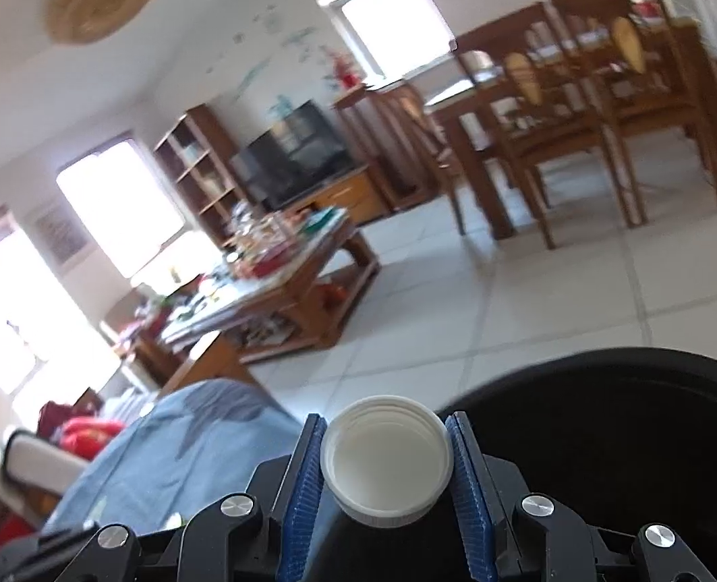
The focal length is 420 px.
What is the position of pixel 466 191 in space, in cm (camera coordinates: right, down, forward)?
(83.8, -79.1, 316.1)

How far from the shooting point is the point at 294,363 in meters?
2.423

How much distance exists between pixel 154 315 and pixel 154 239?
140.3 cm

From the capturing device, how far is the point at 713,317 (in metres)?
1.004

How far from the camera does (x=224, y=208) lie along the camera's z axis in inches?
188.52

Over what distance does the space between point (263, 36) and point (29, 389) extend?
4.121m

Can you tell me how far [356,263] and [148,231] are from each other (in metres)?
2.915

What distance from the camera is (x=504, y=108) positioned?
187.5 centimetres

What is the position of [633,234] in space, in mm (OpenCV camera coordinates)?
(1233, -286, 1593)

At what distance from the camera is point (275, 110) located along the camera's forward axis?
4190 millimetres

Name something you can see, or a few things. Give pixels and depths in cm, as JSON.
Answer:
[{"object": "white bottle cap", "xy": [386, 459], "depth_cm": 10.8}]

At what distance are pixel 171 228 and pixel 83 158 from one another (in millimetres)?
1442

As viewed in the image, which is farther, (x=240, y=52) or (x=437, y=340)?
(x=240, y=52)

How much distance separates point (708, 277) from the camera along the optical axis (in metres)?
1.134

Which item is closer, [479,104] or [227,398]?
[227,398]

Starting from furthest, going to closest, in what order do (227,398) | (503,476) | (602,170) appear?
(602,170) → (227,398) → (503,476)

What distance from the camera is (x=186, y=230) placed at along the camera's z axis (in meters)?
4.798

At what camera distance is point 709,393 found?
6.35 inches
